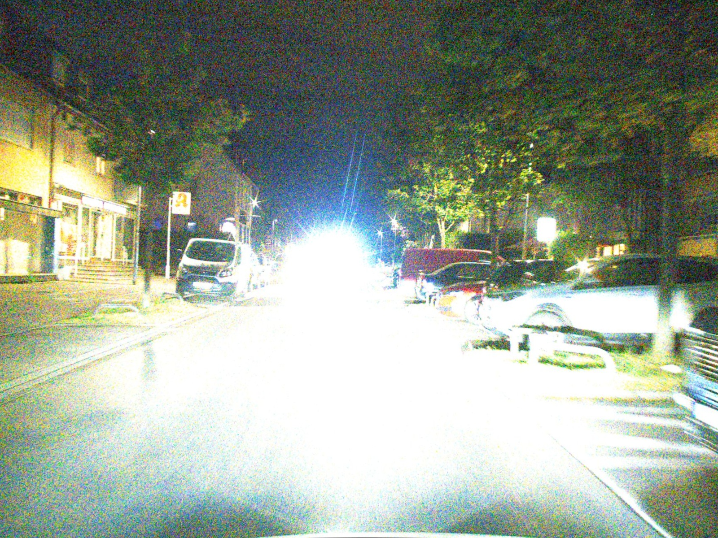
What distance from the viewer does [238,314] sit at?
18.7m

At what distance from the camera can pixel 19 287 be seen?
77.9 ft

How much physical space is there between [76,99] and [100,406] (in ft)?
95.8

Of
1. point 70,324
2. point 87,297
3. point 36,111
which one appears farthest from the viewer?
point 36,111

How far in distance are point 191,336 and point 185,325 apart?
2.18 meters

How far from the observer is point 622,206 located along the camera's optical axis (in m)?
40.3

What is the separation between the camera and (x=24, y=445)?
5760 millimetres

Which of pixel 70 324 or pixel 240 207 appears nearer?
pixel 70 324

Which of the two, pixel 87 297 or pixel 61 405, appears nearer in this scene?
pixel 61 405

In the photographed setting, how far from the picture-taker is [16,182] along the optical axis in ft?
86.6

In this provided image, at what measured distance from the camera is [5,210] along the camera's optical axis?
1026 inches

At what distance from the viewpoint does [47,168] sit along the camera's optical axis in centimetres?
2902

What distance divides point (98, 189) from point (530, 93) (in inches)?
944

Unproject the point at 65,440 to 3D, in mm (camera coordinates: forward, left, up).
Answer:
(5977, 2413, -1340)

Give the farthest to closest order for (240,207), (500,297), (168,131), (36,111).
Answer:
(240,207) > (36,111) > (168,131) > (500,297)

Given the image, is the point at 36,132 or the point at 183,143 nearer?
the point at 183,143

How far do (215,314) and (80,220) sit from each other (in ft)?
55.5

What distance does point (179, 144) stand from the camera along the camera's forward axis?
56.7 ft

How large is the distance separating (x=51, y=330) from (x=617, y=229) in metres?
34.5

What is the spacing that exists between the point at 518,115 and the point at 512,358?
10.5 metres

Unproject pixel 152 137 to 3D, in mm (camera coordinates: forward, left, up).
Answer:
(17136, 4873, 2958)

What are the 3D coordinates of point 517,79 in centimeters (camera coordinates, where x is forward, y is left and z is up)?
(1005, -220, 252)

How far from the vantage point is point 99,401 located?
24.3ft
